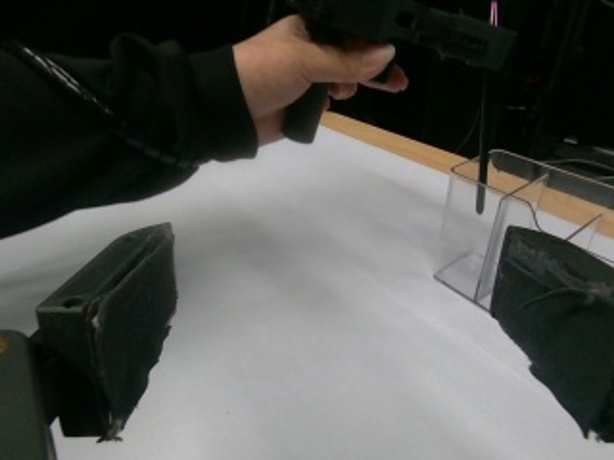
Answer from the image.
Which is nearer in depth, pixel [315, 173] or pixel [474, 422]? pixel [474, 422]
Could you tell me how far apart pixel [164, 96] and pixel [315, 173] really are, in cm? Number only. 29.2
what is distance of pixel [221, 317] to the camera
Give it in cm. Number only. 32.8
